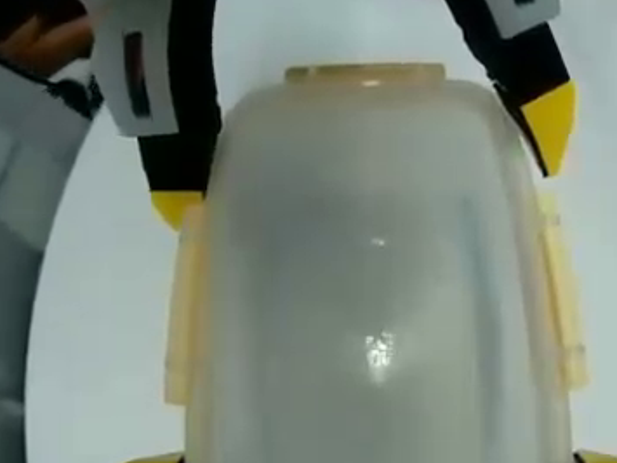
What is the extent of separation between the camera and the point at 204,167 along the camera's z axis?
0.124 m

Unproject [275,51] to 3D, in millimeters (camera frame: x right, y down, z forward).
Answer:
(-31, -140, 263)

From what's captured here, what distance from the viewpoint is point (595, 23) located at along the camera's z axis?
255mm

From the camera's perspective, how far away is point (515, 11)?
7.5 centimetres

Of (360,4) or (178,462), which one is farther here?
(360,4)

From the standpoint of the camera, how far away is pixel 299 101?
6.20 inches

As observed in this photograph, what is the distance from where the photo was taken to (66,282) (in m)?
0.205

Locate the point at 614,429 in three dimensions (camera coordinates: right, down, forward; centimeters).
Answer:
(14.7, 9.4, 11.3)

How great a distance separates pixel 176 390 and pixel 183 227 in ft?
0.193

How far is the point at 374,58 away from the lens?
0.242m

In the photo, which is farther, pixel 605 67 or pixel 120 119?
pixel 605 67

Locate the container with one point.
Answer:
(374, 326)

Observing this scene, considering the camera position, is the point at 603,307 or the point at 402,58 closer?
the point at 603,307

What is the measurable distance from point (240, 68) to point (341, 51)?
0.076 m

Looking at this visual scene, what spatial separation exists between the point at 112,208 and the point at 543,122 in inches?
9.51

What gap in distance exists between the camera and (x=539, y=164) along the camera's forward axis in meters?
0.117

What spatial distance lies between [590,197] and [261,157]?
0.183m

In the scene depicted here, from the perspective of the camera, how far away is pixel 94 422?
6.41 inches
